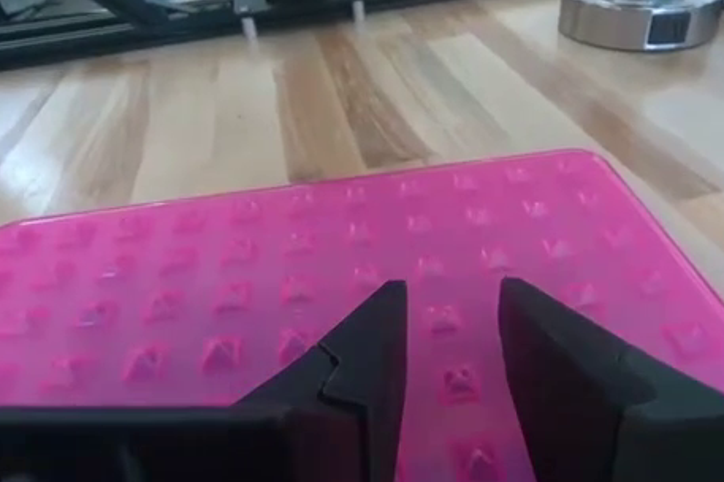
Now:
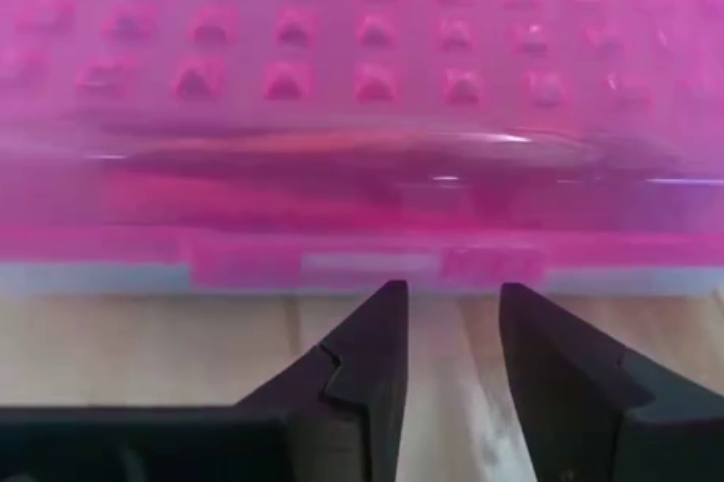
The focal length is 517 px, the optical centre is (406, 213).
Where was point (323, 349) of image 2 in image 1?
on the gripper
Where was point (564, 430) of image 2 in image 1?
on the gripper
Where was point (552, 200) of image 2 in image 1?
out of view
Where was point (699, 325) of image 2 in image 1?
out of view
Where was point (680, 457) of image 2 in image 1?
on the gripper
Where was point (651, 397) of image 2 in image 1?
on the gripper
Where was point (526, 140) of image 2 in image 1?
out of view
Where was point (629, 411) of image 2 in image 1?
on the gripper
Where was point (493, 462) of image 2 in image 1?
out of view
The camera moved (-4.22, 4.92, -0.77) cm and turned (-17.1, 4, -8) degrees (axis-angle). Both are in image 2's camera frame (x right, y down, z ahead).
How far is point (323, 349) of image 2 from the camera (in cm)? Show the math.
Match in image 1: it moves with the camera, so can't triangulate
Depth by eye ≈ 7.3 cm
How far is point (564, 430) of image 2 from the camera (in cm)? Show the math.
Match in image 1: it moves with the camera, so can't triangulate
Depth by eye ≈ 7.3 cm
